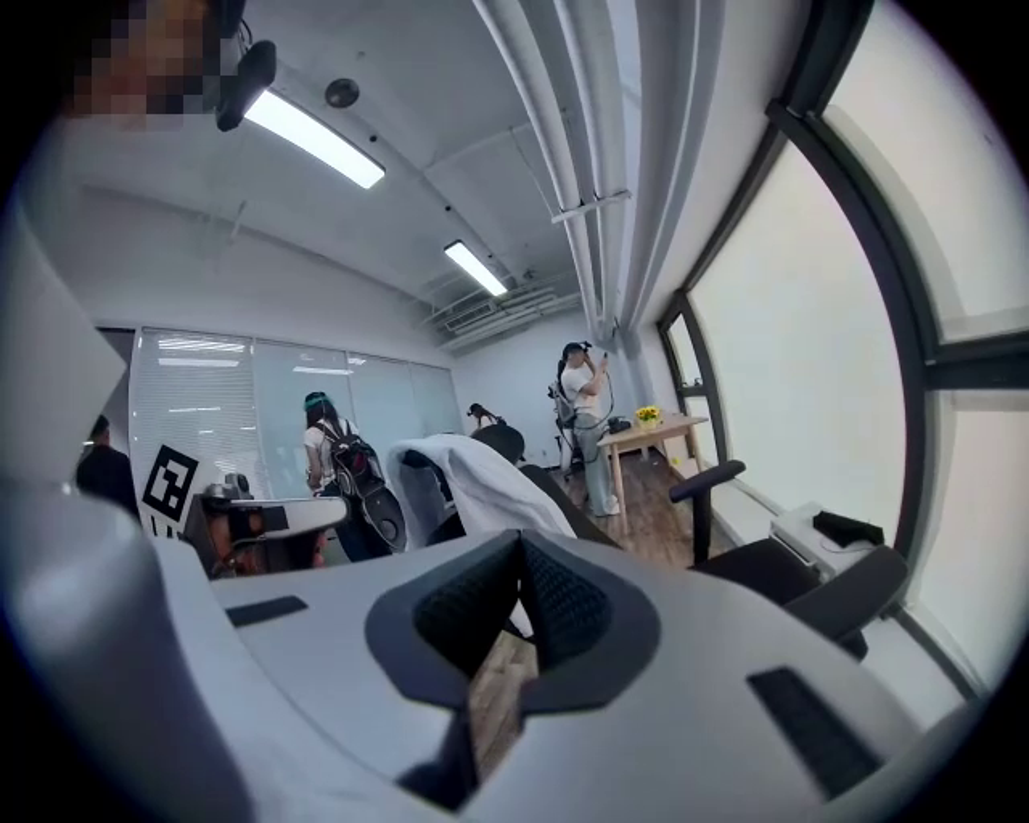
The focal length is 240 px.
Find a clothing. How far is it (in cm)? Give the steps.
Location: (573, 378)
Opposite edges: (574, 369), (586, 412)
Size in pixels = sqrt((586 - 574)^2 + (412 - 369)^2) = 45 px
Actual size: about 39.9 cm
Depth = focal length * actual size / size in pixels = 240 * 39.9 / 45 = 212.8 cm
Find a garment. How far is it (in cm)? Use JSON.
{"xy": [587, 426], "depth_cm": 207.6}
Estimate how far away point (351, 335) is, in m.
2.638
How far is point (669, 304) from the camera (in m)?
2.115
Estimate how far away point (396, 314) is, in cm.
348.7
